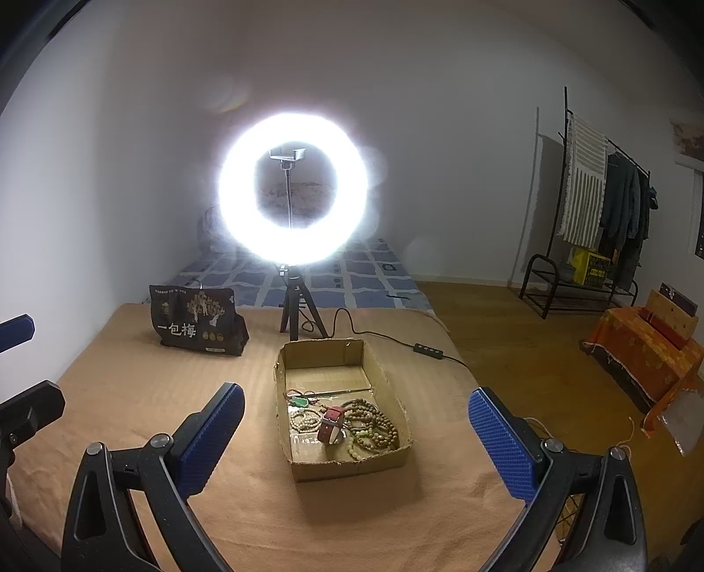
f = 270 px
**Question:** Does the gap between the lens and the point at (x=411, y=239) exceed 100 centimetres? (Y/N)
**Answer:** Y

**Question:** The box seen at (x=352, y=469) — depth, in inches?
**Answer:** 12.1 inches

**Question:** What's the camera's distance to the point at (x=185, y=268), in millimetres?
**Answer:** 1046 millimetres

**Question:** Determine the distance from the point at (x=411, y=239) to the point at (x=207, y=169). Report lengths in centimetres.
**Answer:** 138.5 centimetres

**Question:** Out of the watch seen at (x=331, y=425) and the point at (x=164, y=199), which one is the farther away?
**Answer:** the point at (x=164, y=199)

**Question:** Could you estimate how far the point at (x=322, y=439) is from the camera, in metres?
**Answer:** 0.340 metres

